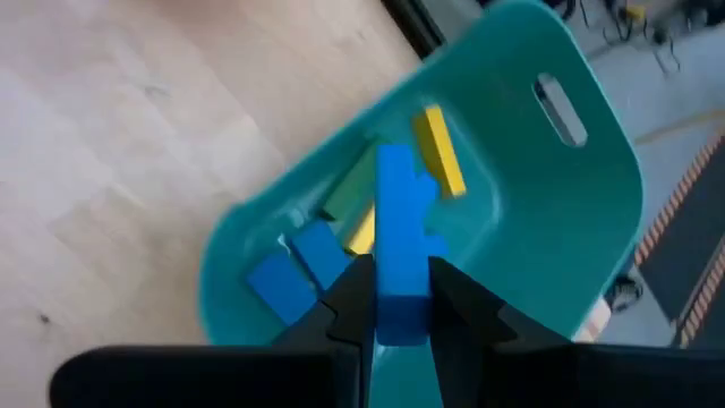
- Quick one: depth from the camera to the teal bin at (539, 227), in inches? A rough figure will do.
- 12 inches.
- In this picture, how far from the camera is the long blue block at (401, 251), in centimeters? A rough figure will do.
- 10 centimeters.
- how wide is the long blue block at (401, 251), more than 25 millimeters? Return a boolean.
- False
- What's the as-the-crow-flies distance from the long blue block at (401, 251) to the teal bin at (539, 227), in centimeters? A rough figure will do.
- 26 centimeters.
